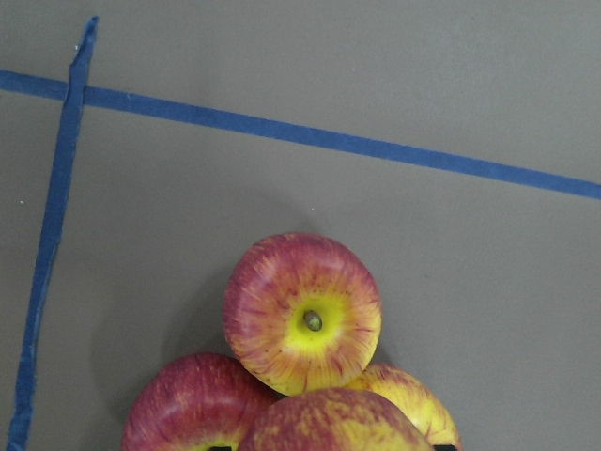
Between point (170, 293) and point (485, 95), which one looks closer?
point (170, 293)

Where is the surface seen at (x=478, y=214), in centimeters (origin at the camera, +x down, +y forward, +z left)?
(-0.6, 25.3, -7.5)

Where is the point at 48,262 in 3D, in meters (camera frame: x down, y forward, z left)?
(0.017, 0.210, 0.135)

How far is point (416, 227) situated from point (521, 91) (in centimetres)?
9.8

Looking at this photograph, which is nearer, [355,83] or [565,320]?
[355,83]

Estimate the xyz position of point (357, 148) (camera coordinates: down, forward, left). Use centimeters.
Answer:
(-3.9, 23.7, -0.8)

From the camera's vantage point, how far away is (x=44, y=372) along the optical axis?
21.0 centimetres

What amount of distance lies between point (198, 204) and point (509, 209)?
166 millimetres

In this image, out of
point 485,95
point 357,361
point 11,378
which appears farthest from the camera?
point 485,95

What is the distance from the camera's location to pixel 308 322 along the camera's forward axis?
182mm

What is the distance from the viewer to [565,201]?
0.26m

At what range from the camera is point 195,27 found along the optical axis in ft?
0.73

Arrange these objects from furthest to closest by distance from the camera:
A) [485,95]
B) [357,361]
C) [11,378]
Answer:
[485,95]
[11,378]
[357,361]

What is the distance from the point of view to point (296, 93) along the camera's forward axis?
23.1cm

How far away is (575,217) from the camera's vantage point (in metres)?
0.27

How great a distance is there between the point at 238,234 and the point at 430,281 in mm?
104

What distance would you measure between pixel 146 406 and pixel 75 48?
164 millimetres

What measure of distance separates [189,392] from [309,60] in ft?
0.54

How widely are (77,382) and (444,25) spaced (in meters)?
0.26

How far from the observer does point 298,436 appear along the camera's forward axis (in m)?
0.12

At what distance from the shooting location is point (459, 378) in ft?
0.82

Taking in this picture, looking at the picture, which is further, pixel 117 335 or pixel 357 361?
pixel 117 335

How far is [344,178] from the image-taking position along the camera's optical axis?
23.7cm
